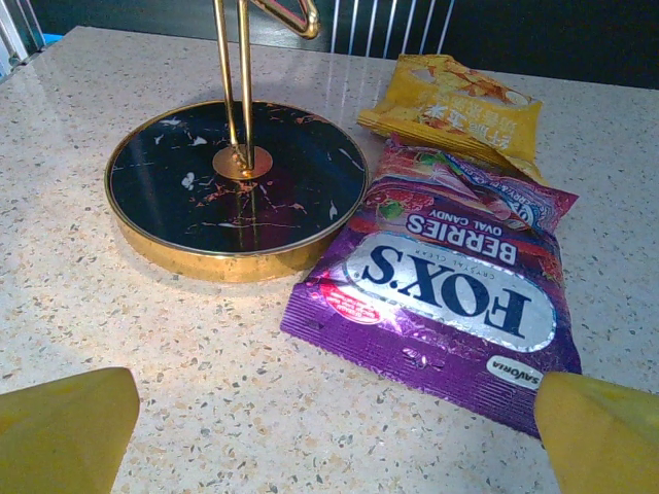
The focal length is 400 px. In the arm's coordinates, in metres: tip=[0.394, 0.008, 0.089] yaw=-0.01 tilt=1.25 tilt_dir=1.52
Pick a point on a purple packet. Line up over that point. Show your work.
Purple packet: pixel (438, 288)
Spot straight below the gripper: (311, 485)
Error right in the picture ~ 0.052 m
Error up in the picture ~ 0.073 m
Picture right, in the arm's axes = (cos(yaw), sin(yaw)) = (cos(-0.01), sin(-0.01)) = (1.000, -0.010)
Picture up, in the arm's axes = (-sin(yaw), cos(yaw)) = (0.010, 1.000)
Move = error right * picture right + error up * picture up = 0.052 * (1.000, -0.010) + 0.073 * (0.010, 1.000) = (0.053, 0.072) m
Target = tip + move = (0.394, 0.008) + (0.053, 0.072) = (0.447, 0.080) m
Distance to move = sqrt(0.053**2 + 0.072**2) = 0.089 m
Lined up already (within 0.02 m)? 0.089 >= 0.02, so no
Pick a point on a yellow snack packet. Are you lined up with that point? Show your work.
Yellow snack packet: pixel (443, 105)
Spot straight below the gripper: (311, 485)
Error right in the picture ~ 0.088 m
Error up in the picture ~ 0.256 m
Picture right, in the arm's axes = (cos(yaw), sin(yaw)) = (cos(-0.01), sin(-0.01)) = (1.000, -0.010)
Picture up, in the arm's axes = (-sin(yaw), cos(yaw)) = (0.010, 1.000)
Move = error right * picture right + error up * picture up = 0.088 * (1.000, -0.010) + 0.256 * (0.010, 1.000) = (0.091, 0.255) m
Target = tip + move = (0.394, 0.008) + (0.091, 0.255) = (0.485, 0.263) m
Distance to move = sqrt(0.091**2 + 0.255**2) = 0.271 m
Lined up (within 0.02 m)? 0.271 >= 0.02, so no
